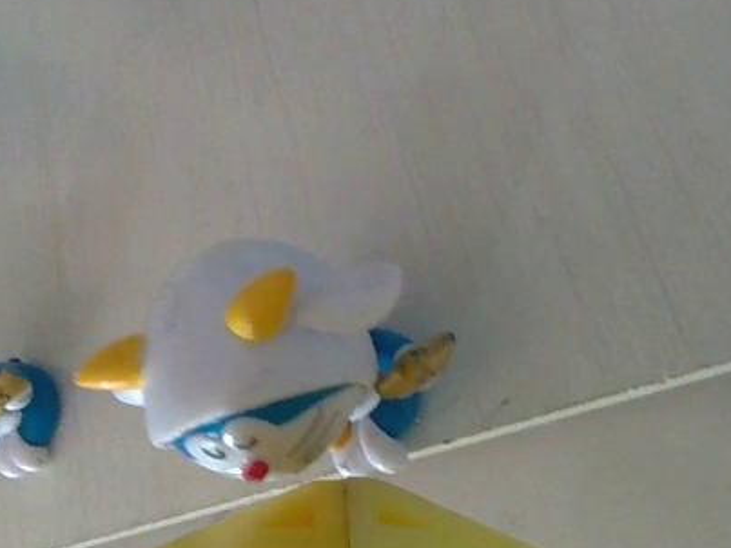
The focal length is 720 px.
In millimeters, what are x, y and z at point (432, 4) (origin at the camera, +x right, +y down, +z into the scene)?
(11, -45, 118)

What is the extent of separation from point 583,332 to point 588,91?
1.36 inches

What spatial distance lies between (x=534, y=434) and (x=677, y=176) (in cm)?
8.3

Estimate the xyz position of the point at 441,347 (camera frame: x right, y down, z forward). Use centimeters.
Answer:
(1.1, 1.1, 10.4)

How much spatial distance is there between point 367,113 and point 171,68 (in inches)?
1.99

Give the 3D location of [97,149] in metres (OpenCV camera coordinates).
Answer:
(-0.059, -0.027, 0.153)

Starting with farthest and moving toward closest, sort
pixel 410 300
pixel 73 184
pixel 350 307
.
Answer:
pixel 73 184
pixel 410 300
pixel 350 307

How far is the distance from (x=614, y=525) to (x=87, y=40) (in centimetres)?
15.8

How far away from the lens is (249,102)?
134mm

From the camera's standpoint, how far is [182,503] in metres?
0.126

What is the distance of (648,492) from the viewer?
0.491ft

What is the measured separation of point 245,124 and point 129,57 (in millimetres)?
40

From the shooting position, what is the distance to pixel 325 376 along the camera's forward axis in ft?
0.277

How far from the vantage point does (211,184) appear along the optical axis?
0.442ft

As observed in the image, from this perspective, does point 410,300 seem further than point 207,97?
No

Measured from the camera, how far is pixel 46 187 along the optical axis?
159 mm

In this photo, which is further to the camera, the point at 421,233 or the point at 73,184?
the point at 73,184

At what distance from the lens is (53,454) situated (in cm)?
14.4

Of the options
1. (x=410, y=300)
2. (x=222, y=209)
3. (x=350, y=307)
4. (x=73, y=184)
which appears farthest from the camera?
(x=73, y=184)

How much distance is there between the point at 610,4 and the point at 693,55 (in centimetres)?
1.5

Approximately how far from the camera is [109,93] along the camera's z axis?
0.505ft

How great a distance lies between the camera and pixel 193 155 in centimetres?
13.9

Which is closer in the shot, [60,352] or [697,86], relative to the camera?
[697,86]
